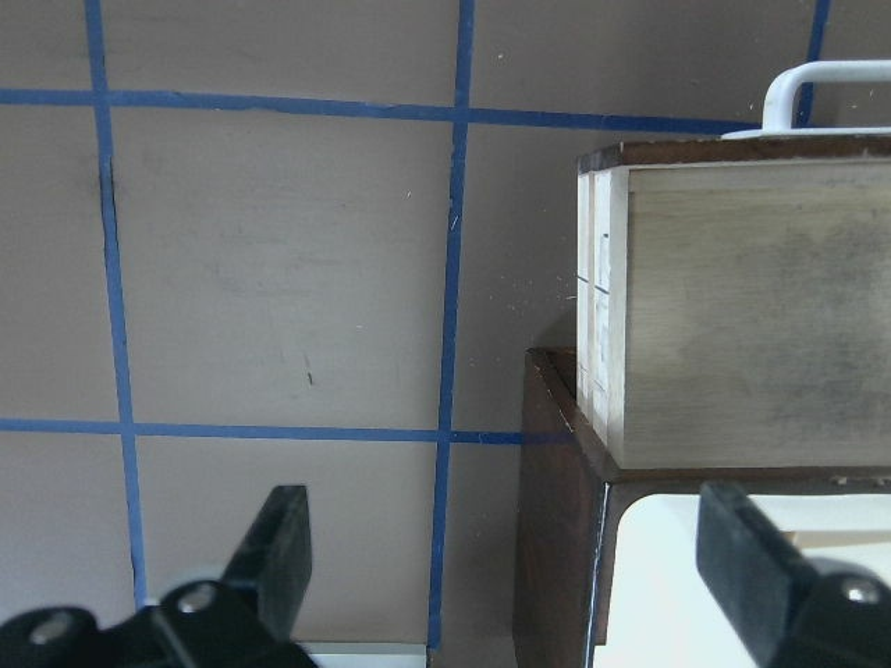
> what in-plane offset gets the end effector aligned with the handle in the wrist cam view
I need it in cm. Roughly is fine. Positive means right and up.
(15, 13)
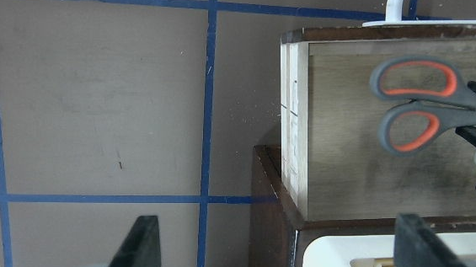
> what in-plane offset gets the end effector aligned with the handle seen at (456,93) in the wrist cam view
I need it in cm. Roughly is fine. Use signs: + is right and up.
(16, 3)
